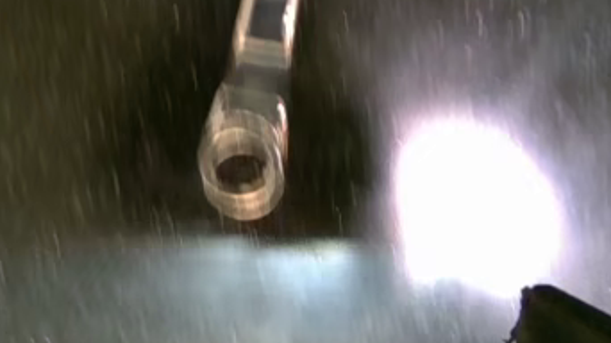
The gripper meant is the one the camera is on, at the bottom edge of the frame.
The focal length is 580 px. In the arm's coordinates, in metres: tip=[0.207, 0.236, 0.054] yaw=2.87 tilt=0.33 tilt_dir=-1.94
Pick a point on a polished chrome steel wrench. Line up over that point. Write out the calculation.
Polished chrome steel wrench: at (242, 156)
Spot straight below the gripper: (231, 213)
Gap right in the picture ≈ 0.002 m
Gap up in the picture ≈ 0.015 m
Picture right, in the arm's axes = (cos(yaw), sin(yaw)) = (cos(2.87), sin(2.87)) = (-0.963, 0.268)
Picture up, in the arm's axes = (-sin(yaw), cos(yaw)) = (-0.268, -0.963)
Move = gap right · picture right + gap up · picture up = 0.002 · (-0.963, 0.268) + 0.015 · (-0.268, -0.963) = (-0.006, -0.014) m
Goal = tip + move = (0.207, 0.236) + (-0.006, -0.014) = (0.201, 0.222) m
Length of the move = √((-0.006)² + (-0.014)²) = 0.015 m
Lined up before the move (within 0.02 m)? 0.015 < 0.02, so yes
